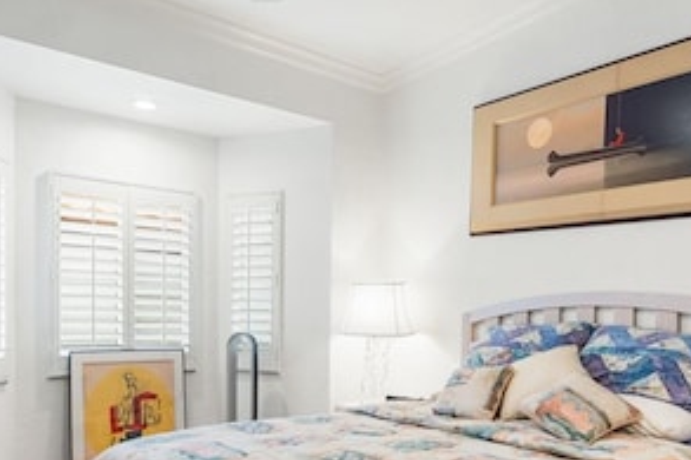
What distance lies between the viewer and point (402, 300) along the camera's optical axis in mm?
3912

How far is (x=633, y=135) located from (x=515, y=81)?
0.89 m

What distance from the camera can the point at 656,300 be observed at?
109 inches

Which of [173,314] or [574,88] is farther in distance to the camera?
[173,314]

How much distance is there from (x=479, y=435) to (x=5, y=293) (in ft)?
9.76

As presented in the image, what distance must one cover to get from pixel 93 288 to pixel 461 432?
2.83 metres

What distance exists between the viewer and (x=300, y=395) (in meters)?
4.22

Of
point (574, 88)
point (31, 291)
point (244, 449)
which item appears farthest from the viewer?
point (31, 291)

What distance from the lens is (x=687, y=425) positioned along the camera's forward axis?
2.19 metres

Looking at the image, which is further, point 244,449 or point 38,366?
point 38,366

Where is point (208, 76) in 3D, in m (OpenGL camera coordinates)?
(-0.80, 0.86, -3.78)

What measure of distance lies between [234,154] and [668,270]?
10.2 feet

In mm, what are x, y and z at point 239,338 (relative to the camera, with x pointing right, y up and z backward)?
(-781, -827, -4418)

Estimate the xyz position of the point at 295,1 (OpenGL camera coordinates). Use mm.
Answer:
(-265, 1206, -3574)

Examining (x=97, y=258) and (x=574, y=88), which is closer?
(x=574, y=88)

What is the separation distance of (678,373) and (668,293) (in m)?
0.52

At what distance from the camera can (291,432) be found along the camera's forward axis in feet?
7.41

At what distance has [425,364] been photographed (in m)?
3.93

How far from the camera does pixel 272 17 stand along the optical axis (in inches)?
148

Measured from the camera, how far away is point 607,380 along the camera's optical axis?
2513 millimetres

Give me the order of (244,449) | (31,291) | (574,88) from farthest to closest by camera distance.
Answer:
(31,291), (574,88), (244,449)

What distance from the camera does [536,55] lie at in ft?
11.7

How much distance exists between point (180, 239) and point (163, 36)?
145 cm
